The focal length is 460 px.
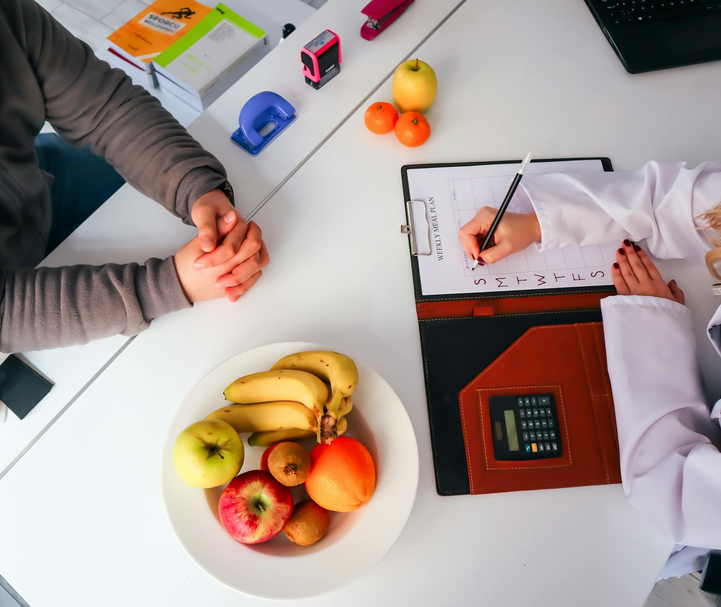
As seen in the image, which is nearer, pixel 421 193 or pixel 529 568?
pixel 529 568

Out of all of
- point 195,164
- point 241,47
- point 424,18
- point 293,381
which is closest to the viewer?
point 293,381

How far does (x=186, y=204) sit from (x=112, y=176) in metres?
0.37

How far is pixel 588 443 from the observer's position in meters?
0.64

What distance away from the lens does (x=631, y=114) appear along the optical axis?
895 millimetres

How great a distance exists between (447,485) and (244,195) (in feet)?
1.84

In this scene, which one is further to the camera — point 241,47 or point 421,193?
point 241,47

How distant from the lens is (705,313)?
0.74 m

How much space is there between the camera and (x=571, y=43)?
962 mm

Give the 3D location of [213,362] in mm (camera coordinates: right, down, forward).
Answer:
(-213, 86, 664)

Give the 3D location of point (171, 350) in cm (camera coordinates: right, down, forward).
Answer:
(-28, 7, 67)

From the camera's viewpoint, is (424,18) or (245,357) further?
(424,18)

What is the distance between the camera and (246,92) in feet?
2.85

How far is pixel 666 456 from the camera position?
2.02 feet

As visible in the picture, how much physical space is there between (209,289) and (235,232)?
0.31ft

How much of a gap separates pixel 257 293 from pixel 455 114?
51 centimetres

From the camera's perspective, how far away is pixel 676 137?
34.5 inches

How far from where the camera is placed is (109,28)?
1607 millimetres

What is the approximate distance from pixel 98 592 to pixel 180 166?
593mm

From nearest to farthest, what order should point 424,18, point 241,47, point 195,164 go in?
point 195,164
point 424,18
point 241,47

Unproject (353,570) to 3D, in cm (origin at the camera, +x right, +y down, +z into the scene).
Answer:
(-1, 30, 51)

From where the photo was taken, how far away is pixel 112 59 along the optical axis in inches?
51.3

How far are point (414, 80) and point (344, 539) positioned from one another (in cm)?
72
